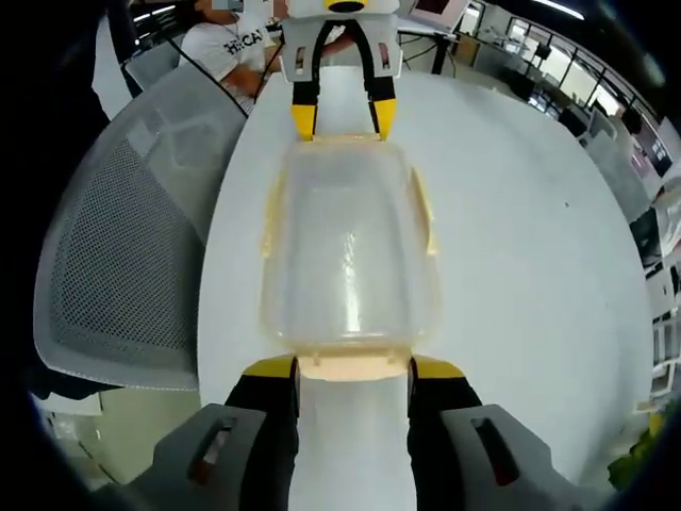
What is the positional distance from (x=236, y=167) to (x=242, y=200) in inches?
2.67

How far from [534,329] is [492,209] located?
0.550ft

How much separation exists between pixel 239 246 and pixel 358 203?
13.5 cm

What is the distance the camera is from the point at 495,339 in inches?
7.42

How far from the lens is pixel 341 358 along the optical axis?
0.113 metres

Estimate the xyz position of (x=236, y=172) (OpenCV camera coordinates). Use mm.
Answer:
(-154, -118, 266)

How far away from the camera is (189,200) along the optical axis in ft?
0.766

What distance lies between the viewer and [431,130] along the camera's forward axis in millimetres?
321

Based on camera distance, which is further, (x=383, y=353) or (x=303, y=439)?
(x=303, y=439)

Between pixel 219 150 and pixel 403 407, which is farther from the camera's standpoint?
pixel 219 150

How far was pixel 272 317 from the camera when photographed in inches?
7.35

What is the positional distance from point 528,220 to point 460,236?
145mm

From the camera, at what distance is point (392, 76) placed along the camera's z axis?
0.144m

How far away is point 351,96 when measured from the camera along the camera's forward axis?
14.21 inches

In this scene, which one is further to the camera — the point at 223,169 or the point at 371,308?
the point at 223,169

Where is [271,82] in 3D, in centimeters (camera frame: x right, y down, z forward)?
(-19.0, -43.6, 40.6)

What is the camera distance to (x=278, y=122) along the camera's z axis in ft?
1.035
